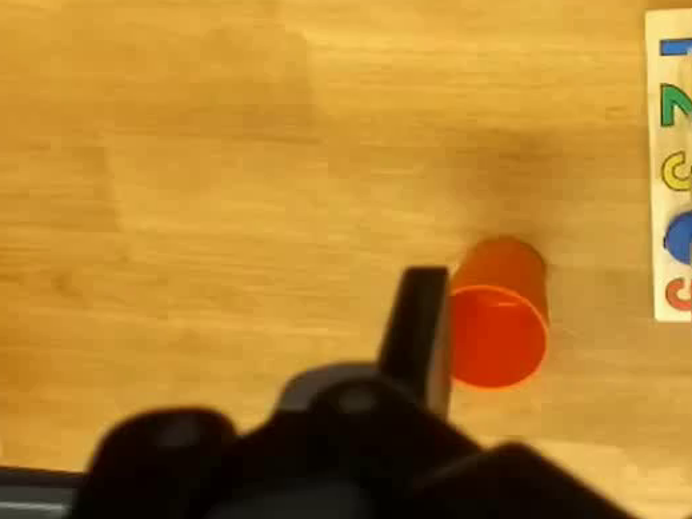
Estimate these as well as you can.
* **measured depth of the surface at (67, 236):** 29.8in.
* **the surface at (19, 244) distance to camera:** 30.4in.
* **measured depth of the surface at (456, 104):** 24.4in.
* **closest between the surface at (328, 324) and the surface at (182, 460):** The surface at (182, 460).
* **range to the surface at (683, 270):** 24.5in.
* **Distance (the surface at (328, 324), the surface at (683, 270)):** 10.2in.
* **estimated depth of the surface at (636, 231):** 24.6in.
